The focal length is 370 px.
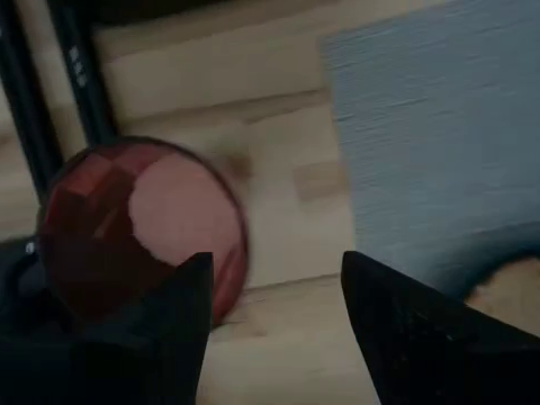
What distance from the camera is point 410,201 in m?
0.305

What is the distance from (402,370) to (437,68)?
0.269 metres

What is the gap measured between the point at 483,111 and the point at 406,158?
0.214 ft

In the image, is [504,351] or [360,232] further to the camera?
[360,232]

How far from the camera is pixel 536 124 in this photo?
0.288 m

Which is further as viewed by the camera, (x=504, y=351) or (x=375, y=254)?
(x=375, y=254)

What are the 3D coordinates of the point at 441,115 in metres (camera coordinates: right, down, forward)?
(0.133, -0.068, 0.290)

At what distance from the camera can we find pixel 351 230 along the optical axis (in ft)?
1.026

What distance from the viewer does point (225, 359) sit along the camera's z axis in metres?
0.343

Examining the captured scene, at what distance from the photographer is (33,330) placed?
17.1cm

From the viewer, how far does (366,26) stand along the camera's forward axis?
0.281 meters

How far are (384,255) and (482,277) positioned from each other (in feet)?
0.260

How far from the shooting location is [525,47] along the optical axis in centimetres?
27.9

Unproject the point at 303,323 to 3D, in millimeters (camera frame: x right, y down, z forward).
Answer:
(30, 110, 332)

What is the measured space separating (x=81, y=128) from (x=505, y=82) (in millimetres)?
340

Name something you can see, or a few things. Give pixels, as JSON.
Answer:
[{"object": "translucent pink cup", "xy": [141, 241]}]

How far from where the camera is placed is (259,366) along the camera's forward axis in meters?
0.343
